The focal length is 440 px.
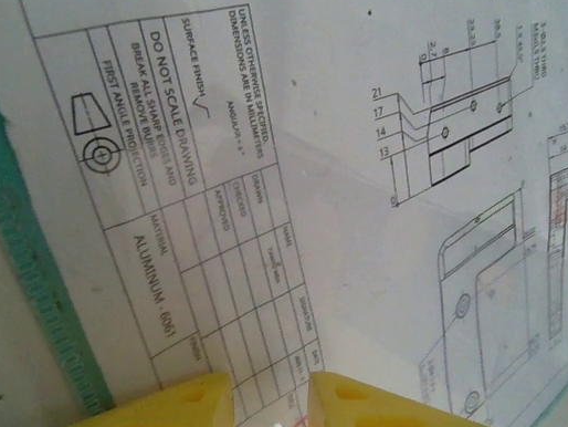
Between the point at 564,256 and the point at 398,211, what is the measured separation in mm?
118

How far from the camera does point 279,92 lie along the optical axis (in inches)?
3.58

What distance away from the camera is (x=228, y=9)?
0.08 meters

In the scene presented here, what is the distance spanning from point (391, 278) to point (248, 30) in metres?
0.07

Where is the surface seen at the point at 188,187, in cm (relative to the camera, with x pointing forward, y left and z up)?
(8.1, 1.8, 0.5)

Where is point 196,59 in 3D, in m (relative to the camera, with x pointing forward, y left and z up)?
(0.079, 0.016, 0.028)

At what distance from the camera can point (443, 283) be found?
5.45 inches

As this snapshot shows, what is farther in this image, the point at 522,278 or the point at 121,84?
the point at 522,278

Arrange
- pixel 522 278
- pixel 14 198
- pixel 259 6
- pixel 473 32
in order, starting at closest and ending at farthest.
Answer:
pixel 14 198 → pixel 259 6 → pixel 473 32 → pixel 522 278

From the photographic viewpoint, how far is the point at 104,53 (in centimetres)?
6.9

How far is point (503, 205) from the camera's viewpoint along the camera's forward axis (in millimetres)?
154

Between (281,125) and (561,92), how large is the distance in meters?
0.13

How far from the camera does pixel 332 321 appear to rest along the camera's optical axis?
0.11 meters

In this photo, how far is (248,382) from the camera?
9.5cm

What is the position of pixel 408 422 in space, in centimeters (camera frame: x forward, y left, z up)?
(7.0, -2.0, -3.4)

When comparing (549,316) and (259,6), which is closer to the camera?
(259,6)

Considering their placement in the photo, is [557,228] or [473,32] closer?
[473,32]

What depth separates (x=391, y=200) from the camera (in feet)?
0.39

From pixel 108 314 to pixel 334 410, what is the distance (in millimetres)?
42

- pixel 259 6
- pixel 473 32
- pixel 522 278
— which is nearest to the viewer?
pixel 259 6

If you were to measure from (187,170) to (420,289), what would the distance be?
0.273 ft

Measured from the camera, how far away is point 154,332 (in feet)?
0.26

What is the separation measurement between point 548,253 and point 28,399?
0.627ft
